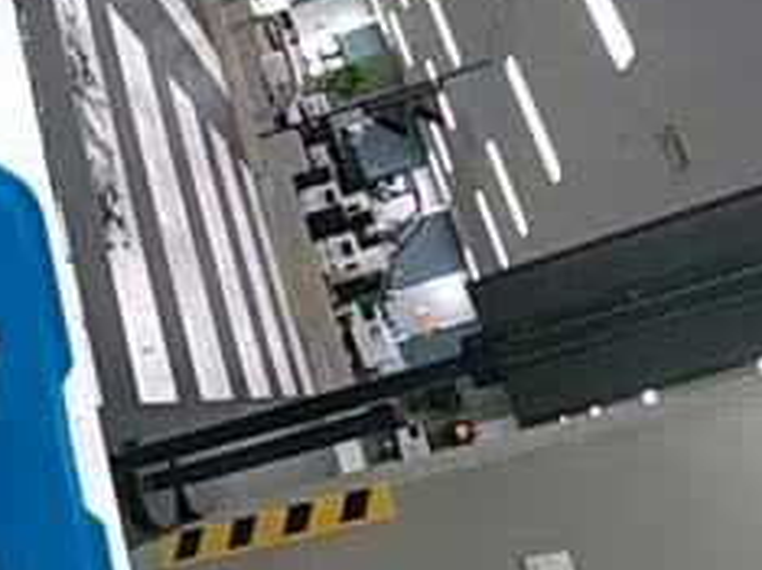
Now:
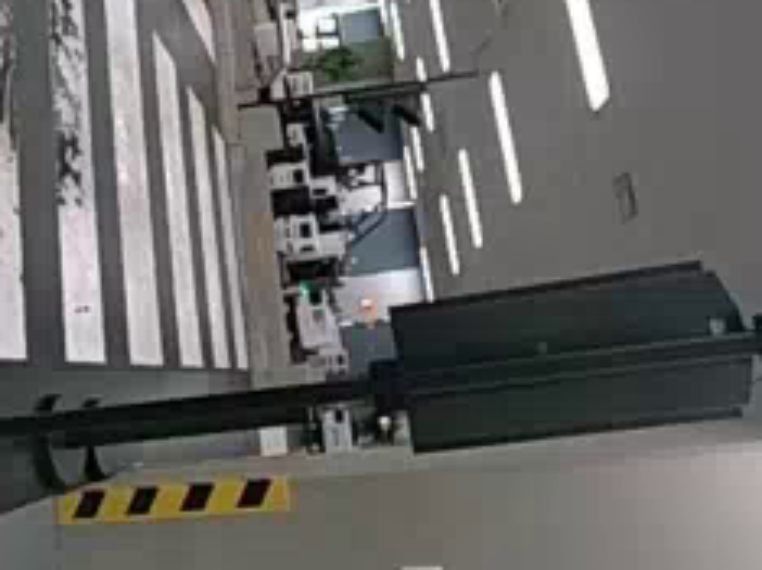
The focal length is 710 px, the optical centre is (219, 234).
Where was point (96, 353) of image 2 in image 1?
[167, 392]
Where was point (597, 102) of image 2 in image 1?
[623, 61]
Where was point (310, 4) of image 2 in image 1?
[310, 29]
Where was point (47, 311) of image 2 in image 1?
[114, 354]
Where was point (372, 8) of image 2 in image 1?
[372, 22]
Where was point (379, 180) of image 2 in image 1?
[410, 188]
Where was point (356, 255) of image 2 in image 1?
[400, 267]
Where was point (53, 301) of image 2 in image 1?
[118, 344]
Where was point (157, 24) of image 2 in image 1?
[170, 67]
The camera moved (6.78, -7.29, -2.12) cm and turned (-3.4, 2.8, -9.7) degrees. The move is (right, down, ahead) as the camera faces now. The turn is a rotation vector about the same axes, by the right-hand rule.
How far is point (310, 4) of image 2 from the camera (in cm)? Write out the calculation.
In image 1: (310, 29)
Lens distortion: small
With the camera's turn undone = (310, 29) rotated by (3.4, -2.8, 9.7) degrees = (314, 0)
Parallax in x = 314 - 310 = 4 px, too small to triangulate
Depth by eye: about 893.4 cm
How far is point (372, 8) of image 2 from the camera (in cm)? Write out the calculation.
In image 1: (372, 22)
Lens distortion: small
With the camera's turn undone = (372, 22) rotated by (3.4, -2.8, 9.7) degrees = (376, 4)
Parallax in x = 376 - 372 = 4 px, too small to triangulate
Depth by eye: about 885.0 cm
